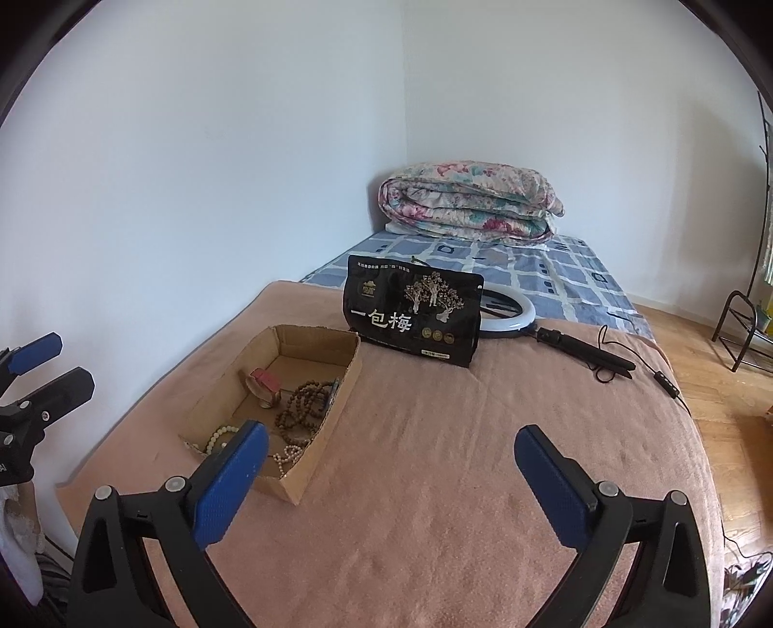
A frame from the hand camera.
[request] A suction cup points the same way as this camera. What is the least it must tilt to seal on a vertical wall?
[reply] 29°
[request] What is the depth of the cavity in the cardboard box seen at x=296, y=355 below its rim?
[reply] 0.055 m
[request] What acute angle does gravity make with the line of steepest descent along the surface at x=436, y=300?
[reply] 11°
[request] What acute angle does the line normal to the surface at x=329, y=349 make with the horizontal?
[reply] 11°
